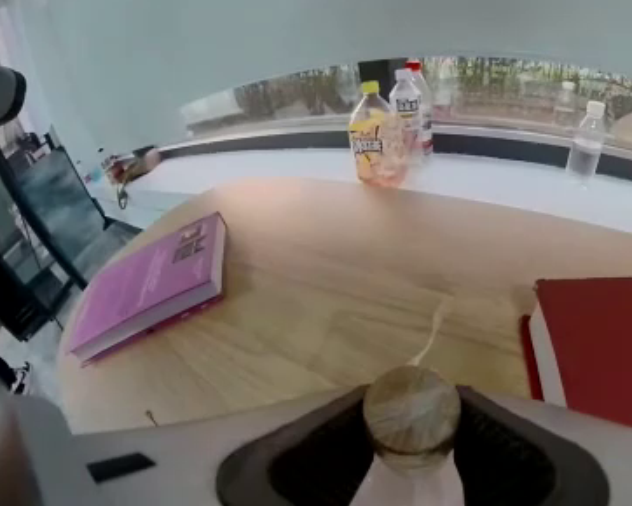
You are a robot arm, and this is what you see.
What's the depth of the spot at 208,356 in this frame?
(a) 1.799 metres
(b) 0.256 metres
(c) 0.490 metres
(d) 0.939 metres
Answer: b
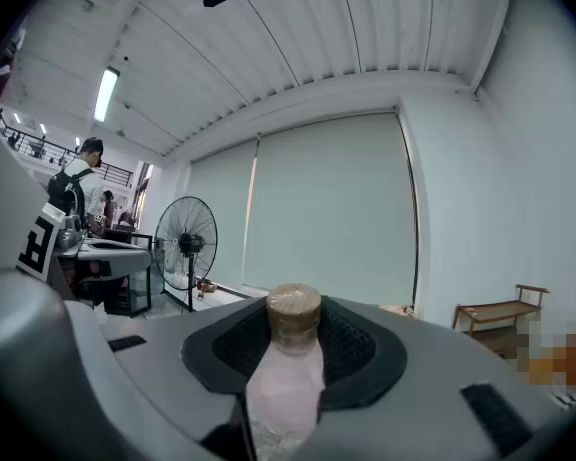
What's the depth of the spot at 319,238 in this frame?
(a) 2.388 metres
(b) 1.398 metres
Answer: b
